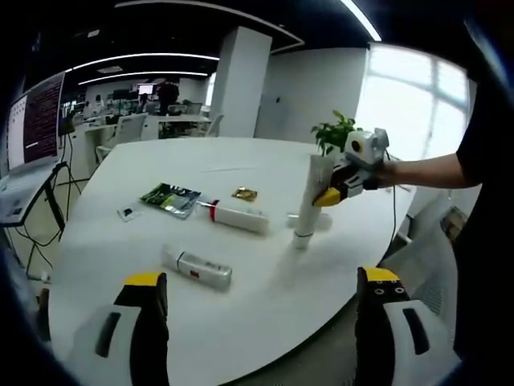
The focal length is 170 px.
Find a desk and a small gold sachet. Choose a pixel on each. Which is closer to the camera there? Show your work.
Desk: pixel (265, 297), depth ≈ 22.7 cm
Small gold sachet: pixel (246, 194), depth ≈ 50.0 cm
Depths: 22.7 < 50.0
Closer: desk
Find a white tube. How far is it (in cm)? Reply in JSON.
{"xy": [306, 201], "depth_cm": 29.2}
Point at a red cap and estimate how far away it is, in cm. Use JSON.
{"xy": [212, 211], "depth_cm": 35.5}
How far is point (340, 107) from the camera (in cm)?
231.7
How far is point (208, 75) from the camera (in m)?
5.073
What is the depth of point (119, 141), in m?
1.177
